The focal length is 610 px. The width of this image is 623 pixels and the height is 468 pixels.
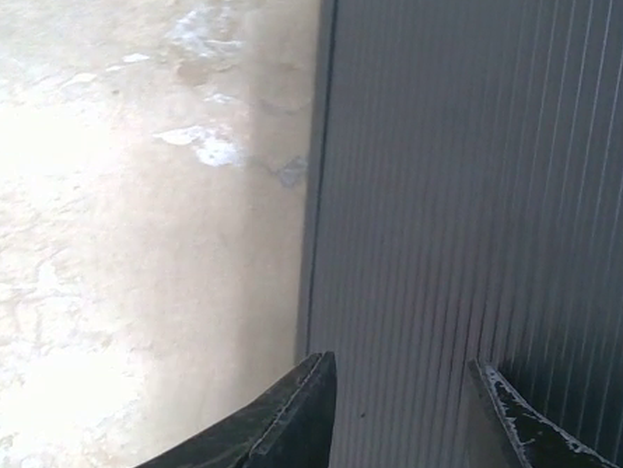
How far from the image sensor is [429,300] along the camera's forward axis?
0.567ft

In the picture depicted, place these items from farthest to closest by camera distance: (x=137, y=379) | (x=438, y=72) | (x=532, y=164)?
1. (x=137, y=379)
2. (x=438, y=72)
3. (x=532, y=164)

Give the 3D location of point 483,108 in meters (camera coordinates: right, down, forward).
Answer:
(0.045, -0.033, 0.155)

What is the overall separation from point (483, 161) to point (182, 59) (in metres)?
0.177

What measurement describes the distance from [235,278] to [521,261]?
192 mm

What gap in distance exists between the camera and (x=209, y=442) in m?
0.093

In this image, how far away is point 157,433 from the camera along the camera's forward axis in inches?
12.50

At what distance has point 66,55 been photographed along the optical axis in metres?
0.279

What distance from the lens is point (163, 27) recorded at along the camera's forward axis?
0.933ft

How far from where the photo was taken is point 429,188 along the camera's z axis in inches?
6.90

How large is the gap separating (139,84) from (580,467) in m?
0.257

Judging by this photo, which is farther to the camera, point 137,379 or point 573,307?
point 137,379

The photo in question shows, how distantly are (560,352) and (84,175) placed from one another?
22.6 cm

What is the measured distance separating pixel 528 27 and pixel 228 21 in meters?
0.177

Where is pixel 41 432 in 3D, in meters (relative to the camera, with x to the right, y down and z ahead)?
(-0.123, 0.093, 0.304)

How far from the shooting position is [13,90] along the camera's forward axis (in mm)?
277

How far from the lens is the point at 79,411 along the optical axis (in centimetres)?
30.6

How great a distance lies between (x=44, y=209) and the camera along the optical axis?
28.8 centimetres

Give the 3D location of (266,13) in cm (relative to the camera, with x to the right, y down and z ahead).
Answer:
(-1.9, -10.1, 29.3)

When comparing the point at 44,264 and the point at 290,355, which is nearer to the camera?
the point at 44,264

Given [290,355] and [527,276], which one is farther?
[290,355]

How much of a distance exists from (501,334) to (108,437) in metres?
0.232

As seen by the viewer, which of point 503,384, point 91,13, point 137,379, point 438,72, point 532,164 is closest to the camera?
point 503,384
